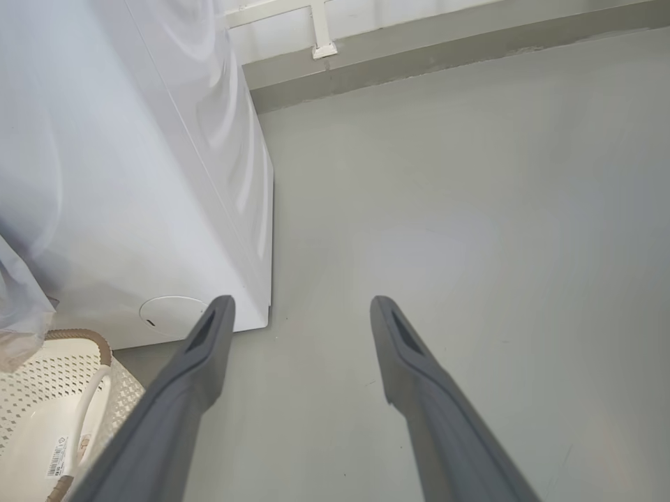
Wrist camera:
Operator: how far away is the white washing machine located at (124, 175) from the camera in this shot
[centimeters]
Robot: 26.4
Operator: Is the surface at (264, 464) or is the surface at (423, 102) the farther one from the camera?
Robot: surface at (423, 102)
Operator: Depth to the white bracket located at (324, 42), please. [centimeters]
Robot: 92.0
Operator: How far from the camera would you say the surface at (356, 405) is (centimeters)?
Robot: 40.0
Operator: Estimate the distance from the camera to the surface at (194, 233). [centimeters]
Robot: 32.0
Operator: Is the surface at (486, 256) set back farther from the camera than the surface at (117, 312)?
Robot: yes
